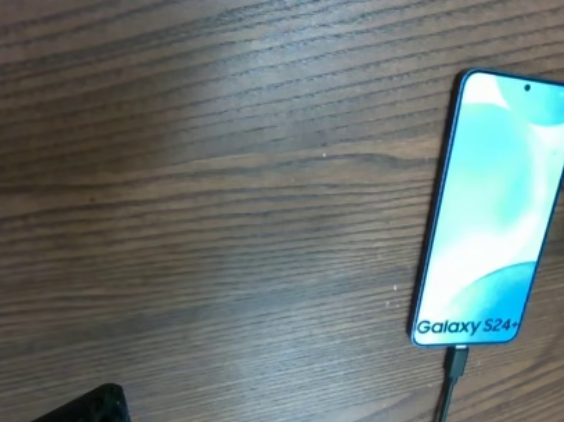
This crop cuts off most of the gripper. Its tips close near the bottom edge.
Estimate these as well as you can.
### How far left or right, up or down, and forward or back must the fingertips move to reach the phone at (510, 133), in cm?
Right: 8.5 cm, then up: 2.3 cm, then forward: 16.9 cm

